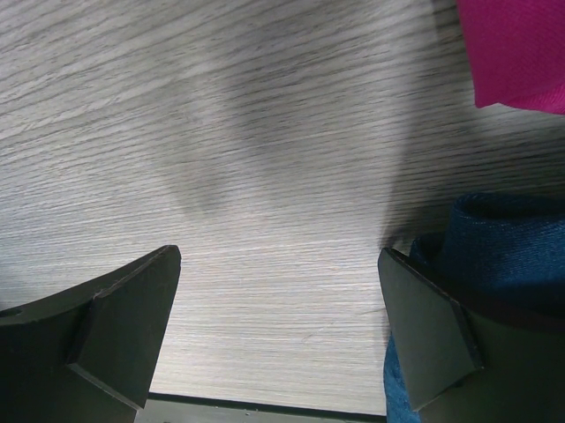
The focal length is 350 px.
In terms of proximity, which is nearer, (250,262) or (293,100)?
(293,100)

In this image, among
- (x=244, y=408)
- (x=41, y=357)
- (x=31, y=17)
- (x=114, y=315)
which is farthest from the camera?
(x=244, y=408)

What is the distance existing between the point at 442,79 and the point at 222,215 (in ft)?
0.339

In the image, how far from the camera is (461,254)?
11.9 cm

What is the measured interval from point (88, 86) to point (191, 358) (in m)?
0.221

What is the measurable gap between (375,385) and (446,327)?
0.182m

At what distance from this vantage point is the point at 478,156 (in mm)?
116

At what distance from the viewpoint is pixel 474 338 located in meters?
0.075

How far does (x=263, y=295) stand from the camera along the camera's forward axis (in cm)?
19.6

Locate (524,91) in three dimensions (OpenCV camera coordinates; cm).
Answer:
(5.0, -2.5, 7.2)

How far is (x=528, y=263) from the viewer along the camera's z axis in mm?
110

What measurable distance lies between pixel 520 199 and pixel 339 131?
0.068 m

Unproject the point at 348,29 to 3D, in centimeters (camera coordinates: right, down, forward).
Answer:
(1.8, -5.2, 9.8)

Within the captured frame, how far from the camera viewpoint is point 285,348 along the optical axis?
23.2 cm

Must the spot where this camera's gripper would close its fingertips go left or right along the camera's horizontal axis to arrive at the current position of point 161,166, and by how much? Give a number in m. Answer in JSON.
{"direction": "left", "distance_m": 0.049}

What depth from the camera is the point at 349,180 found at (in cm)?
13.3

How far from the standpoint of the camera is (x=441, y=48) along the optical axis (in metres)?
0.097

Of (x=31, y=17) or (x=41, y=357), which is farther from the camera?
(x=31, y=17)

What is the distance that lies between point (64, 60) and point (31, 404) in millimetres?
111

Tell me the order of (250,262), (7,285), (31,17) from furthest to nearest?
(7,285), (250,262), (31,17)

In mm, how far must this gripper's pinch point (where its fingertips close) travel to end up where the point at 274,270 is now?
32

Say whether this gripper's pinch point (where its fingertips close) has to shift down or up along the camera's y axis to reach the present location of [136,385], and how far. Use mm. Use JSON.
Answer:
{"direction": "down", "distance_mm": 37}

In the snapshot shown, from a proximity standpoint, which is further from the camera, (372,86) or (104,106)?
(104,106)

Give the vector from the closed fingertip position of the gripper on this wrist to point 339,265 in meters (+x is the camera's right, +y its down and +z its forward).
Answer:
(0.029, 0.008, 0.017)

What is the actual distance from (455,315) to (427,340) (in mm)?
20

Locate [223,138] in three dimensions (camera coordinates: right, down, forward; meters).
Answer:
(-0.023, -0.028, 0.131)

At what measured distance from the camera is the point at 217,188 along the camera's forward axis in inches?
5.85
